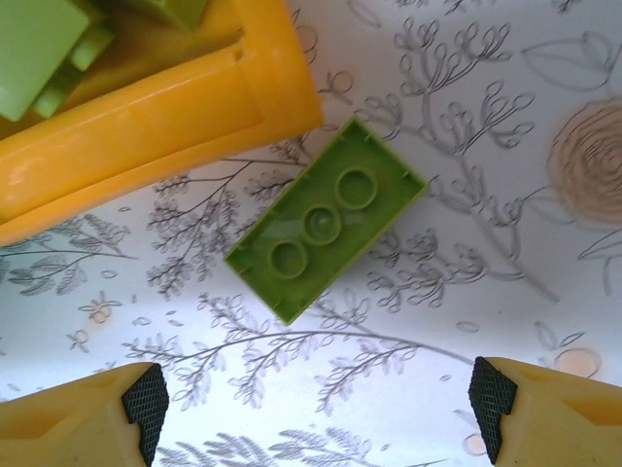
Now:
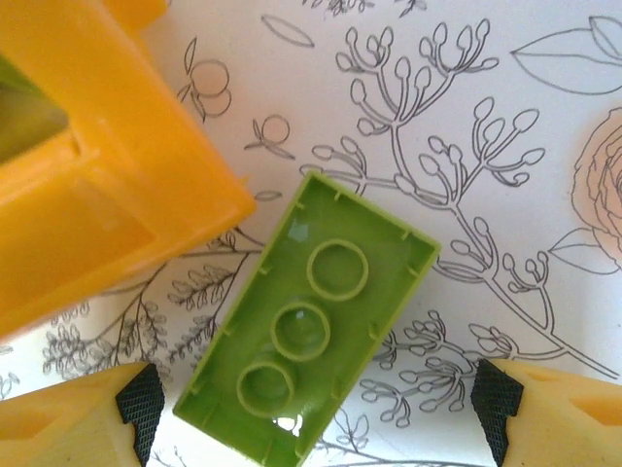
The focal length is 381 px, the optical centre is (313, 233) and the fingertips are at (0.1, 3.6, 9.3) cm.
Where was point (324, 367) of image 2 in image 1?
[331, 252]
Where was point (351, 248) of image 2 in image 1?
[368, 175]
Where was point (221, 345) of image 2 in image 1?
[265, 221]
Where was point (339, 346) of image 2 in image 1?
[344, 240]
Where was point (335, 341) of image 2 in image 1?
[343, 236]
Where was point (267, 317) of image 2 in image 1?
[301, 210]
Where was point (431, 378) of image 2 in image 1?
[421, 280]
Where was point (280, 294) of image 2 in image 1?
[313, 197]
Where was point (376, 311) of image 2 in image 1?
[375, 221]
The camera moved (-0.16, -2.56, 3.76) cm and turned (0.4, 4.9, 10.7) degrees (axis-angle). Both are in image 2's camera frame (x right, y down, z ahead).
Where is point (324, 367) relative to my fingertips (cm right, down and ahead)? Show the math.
In image 1: (331, 252)
Lens distortion: small
Without the rotation = (331, 252) rotated by (-0.4, -4.9, -10.7) degrees = (302, 254)
Shift in y = 254 - 367 = -113 px
Pixels from centre = 254 - 233 = 21 px
Depth = (focal length * move down - pixels from centre * move ahead) / shift = (381 * (-2.56) - 21 * 3.76) / (-113) = (-975.36 - 78.96) / (-113) = -1054.32 / (-113) = 9.3 cm
Right of the camera = (x - centre x) * depth / focal length = (324 - 313) * 9.3 / 381 = 0.3 cm
Down from the camera = (y - centre y) * depth / focal length = (367 - 233) * 9.3 / 381 = 3.3 cm
From the fingertips = (right, down, depth) - fingertips = (0.3, 3.3, 9.3) - (0.1, 3.6, 9.3) = (0.2, -0.3, 0.0) cm
Would closing now pinch that exact spot? yes
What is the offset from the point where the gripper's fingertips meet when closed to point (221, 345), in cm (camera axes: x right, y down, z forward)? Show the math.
In image 1: (265, 221)
Lens distortion: small
Without the rotation = (265, 221) rotated by (-0.4, -4.9, -10.7) degrees = (230, 236)
Shift in y = 236 - 345 = -109 px
Pixels from centre = 236 - 233 = 3 px
Depth = (focal length * move down - pixels from centre * move ahead) / shift = (381 * (-2.56) - 3 * 3.76) / (-109) = (-975.36 - 11.28) / (-109) = -986.64 / (-109) = 9.1 cm
Right of the camera = (x - centre x) * depth / focal length = (221 - 313) * 9.1 / 381 = -2.2 cm
Down from the camera = (y - centre y) * depth / focal length = (345 - 233) * 9.1 / 381 = 2.7 cm
From the fingertips = (right, down, depth) - fingertips = (-2.2, 2.7, 9.1) - (0.1, 3.6, 9.3) = (-2.3, -0.9, -0.2) cm
Would closing now pinch that exact spot? maybe
